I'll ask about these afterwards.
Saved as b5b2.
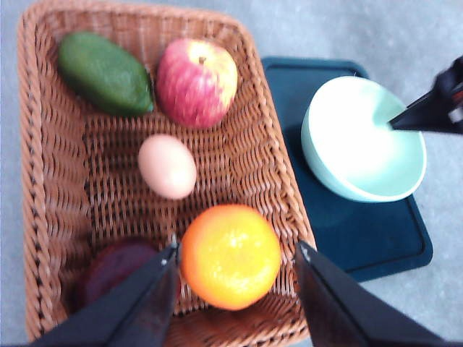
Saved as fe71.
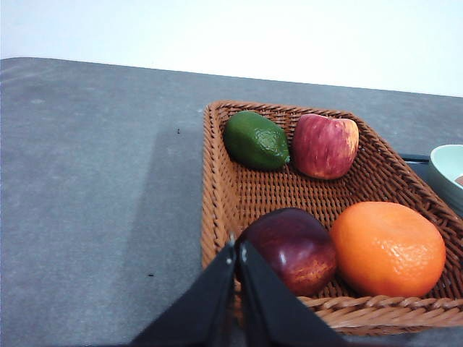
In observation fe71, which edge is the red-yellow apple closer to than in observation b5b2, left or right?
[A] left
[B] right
B
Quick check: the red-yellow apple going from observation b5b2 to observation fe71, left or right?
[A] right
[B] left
A
